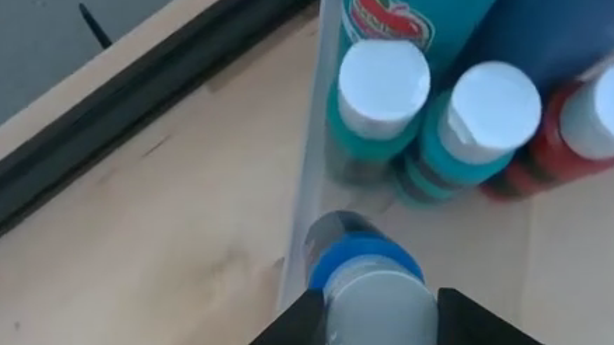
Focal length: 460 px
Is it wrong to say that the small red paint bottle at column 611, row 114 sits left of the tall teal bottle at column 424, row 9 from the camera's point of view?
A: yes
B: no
A

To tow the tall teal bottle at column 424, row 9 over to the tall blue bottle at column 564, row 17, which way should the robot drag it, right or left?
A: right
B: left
A

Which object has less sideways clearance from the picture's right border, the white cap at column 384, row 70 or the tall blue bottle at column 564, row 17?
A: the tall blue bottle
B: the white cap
A

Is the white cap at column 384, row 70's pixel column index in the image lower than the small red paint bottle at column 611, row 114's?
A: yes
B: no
A

